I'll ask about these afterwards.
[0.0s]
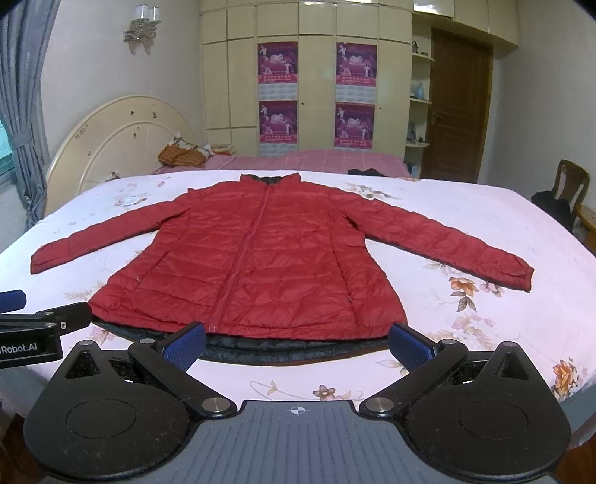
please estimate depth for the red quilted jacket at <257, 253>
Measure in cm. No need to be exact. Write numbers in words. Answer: Forty-four centimetres
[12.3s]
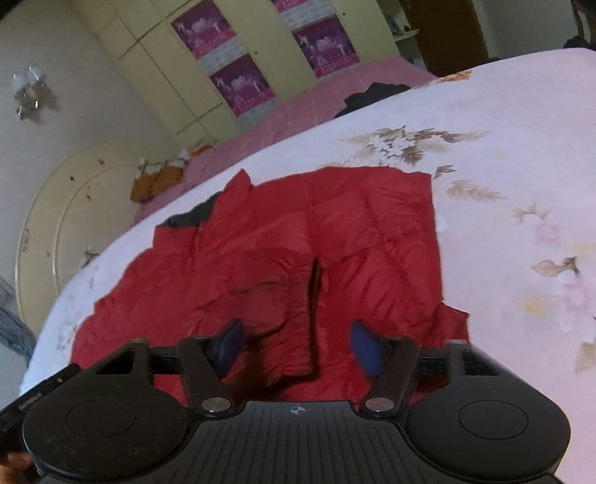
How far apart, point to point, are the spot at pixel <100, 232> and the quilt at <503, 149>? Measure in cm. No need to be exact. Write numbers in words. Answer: One hundred sixty-nine centimetres
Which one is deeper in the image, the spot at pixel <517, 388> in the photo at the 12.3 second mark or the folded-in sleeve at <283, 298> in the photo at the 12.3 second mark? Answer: The folded-in sleeve at <283, 298> in the photo at the 12.3 second mark
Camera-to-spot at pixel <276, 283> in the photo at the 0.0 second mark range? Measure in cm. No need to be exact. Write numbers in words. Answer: Thirty-seven centimetres
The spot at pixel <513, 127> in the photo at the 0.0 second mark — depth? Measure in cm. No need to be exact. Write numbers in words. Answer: Two hundred twelve centimetres
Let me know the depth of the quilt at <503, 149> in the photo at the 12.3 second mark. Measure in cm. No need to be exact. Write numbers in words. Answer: Twenty-two centimetres
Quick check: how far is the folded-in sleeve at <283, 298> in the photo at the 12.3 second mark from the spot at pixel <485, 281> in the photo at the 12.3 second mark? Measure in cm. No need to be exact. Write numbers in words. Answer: Fourteen centimetres
